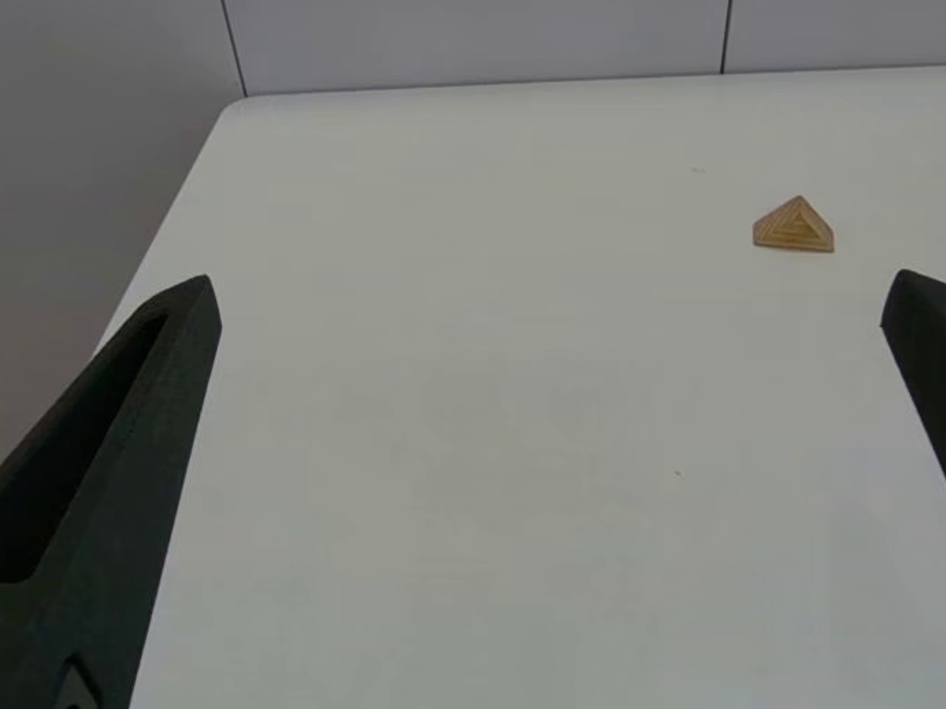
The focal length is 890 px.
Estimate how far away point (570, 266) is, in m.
0.535
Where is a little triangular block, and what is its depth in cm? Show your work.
Position in the image: (789, 229)
Opposite edges: (758, 220), (827, 224)
Span in the image = sqrt((827 - 758)**2 + (224 - 220)**2) = 69 px
Actual span ~ 4.1 cm
Distance = focal length * actual span / span in the image = 890 * 4.1 / 69 = 52.9 cm
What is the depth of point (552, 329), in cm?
49.3
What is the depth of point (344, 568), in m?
0.379
